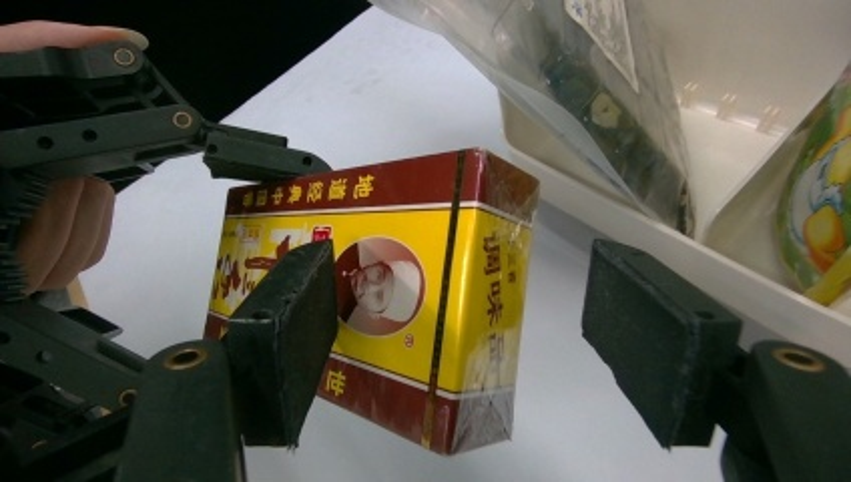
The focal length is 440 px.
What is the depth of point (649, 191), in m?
0.201
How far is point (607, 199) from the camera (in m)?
0.229
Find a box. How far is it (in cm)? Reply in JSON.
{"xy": [424, 217], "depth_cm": 7.9}
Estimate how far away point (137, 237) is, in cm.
41.1
